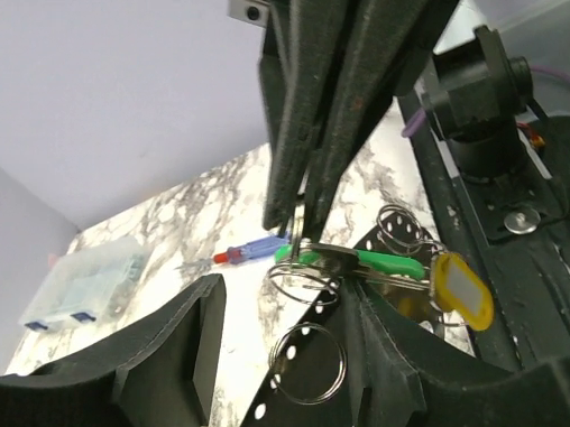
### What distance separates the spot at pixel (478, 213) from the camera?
43.3 centimeters

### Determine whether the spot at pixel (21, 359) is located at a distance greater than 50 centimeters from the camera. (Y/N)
Y

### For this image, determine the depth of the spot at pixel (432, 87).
37.8 centimeters

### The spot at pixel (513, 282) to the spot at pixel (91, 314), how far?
54.7 centimeters

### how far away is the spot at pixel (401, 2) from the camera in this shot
11.3 centimeters

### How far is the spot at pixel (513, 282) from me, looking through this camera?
37.1 centimeters

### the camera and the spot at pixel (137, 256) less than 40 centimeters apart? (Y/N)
N

